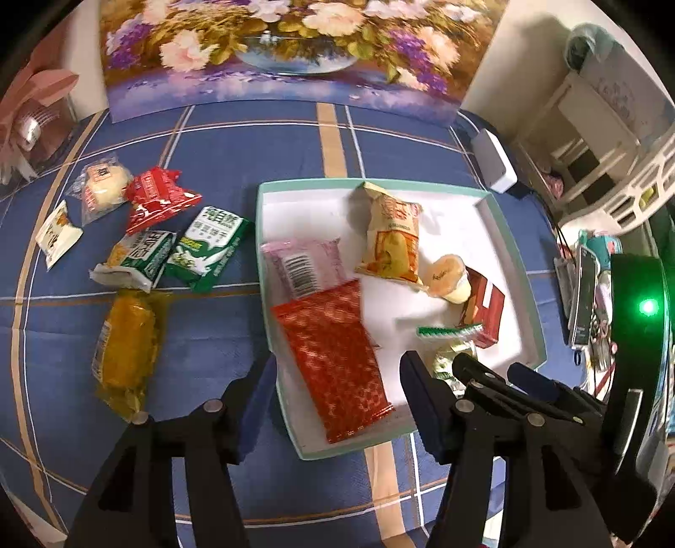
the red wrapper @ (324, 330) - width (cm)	5.3
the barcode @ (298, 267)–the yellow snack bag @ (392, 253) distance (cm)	7.8
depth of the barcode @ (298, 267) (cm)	19.1
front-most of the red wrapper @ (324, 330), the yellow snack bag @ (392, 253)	red wrapper
